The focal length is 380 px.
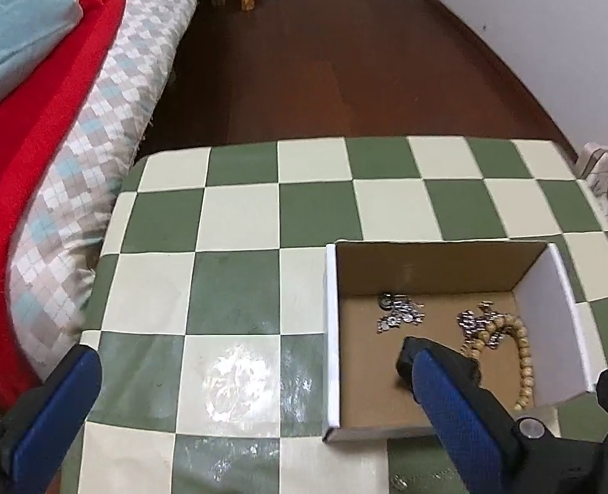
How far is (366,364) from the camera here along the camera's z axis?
275mm

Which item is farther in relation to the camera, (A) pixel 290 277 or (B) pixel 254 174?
(B) pixel 254 174

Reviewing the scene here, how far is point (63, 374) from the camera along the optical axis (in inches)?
3.16

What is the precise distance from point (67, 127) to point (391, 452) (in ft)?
1.679

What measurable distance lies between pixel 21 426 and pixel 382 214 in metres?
0.336

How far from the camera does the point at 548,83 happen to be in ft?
3.459

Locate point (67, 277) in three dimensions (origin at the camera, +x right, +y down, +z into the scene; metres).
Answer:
(-0.229, 0.031, 0.318)

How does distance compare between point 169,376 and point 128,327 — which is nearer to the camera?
point 169,376

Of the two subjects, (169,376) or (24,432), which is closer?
(24,432)

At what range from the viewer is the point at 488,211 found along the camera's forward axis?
0.361 meters

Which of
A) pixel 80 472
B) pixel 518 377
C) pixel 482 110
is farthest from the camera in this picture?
pixel 482 110

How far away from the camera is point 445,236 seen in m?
0.343

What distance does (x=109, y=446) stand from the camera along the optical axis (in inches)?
9.07

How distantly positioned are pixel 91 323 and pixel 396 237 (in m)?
0.285

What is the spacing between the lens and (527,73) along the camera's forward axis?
116.1cm

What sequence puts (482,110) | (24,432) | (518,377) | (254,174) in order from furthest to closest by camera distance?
1. (482,110)
2. (254,174)
3. (518,377)
4. (24,432)

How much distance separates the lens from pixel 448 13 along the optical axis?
1649 millimetres

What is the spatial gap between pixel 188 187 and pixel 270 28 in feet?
5.120

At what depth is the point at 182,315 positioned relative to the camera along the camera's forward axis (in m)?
0.298

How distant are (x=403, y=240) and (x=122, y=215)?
0.280 meters

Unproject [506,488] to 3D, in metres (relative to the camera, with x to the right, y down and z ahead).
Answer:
(0.044, 0.049, 0.058)

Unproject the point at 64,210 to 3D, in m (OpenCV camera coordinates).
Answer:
(-0.259, -0.039, 0.351)

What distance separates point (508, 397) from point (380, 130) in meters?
1.003
